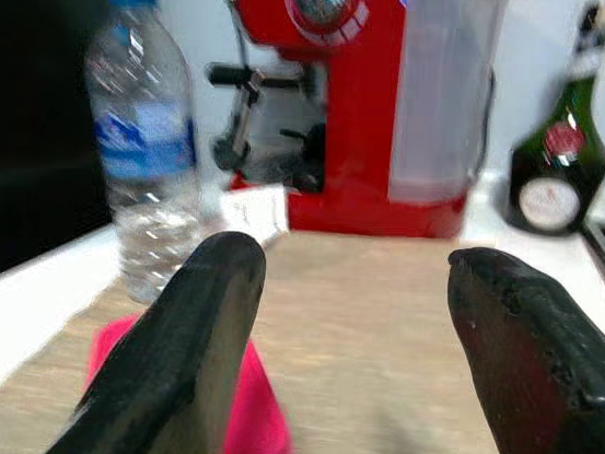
Query: Would the surface at x=62, y=349 be farther from the viewpoint than the surface at x=571, y=367? Write 1 for yes and 0 for no.
Result: 1
Query: how far past the surface at x=115, y=48 is the surface at x=309, y=51, depth-wise
Result: Approx. 14.3 centimeters.
Query: What's the range from the camera to the surface at x=604, y=254?
Result: Approx. 43.5 centimeters.
Query: Give me the depth of the surface at x=374, y=129.
Result: Approx. 40.4 centimeters.
